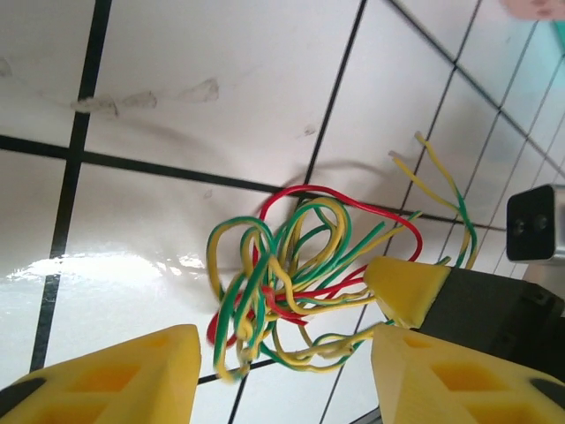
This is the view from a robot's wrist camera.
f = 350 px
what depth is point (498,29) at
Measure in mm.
It's roughly 241 mm from the lens.
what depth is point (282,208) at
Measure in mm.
It's roughly 166 mm from the lens.
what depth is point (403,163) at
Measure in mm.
It's roughly 220 mm from the lens.
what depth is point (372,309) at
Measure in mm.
It's roughly 263 mm from the lens.
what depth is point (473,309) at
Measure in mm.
It's roughly 153 mm from the lens.
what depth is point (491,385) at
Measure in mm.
It's roughly 67 mm from the lens.
